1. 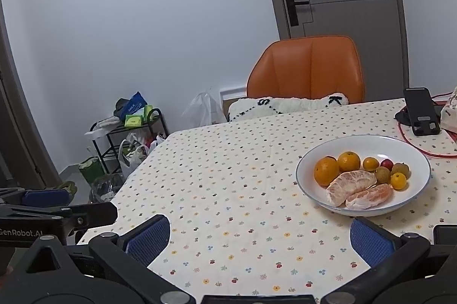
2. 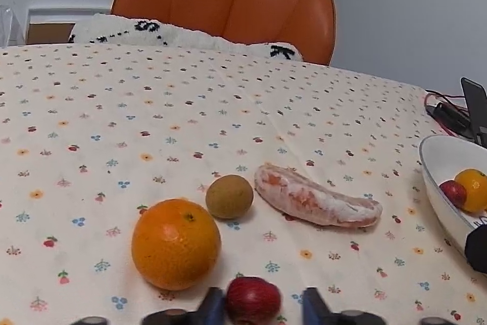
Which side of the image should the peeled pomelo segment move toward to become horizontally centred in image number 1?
left
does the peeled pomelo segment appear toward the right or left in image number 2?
right
